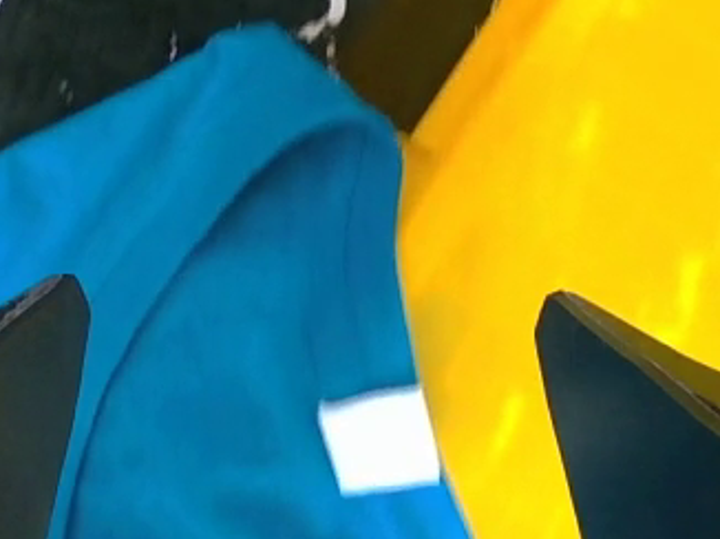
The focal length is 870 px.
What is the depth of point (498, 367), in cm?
28.7
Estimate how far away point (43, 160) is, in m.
0.230
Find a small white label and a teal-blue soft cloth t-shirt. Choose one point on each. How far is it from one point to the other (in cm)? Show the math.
Small white label: at (380, 445), depth ≈ 20.1 cm
Teal-blue soft cloth t-shirt: at (219, 206), depth ≈ 21.7 cm
Difference in the image plane ≈ 6.8 cm
Depth difference = 21.7 - 20.1 = 1.6 cm
Total distance = sqrt(difference in the image plane^2 + depth difference^2) = sqrt(6.8^2 + 1.6^2) = 7.0 cm
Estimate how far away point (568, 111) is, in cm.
27.1
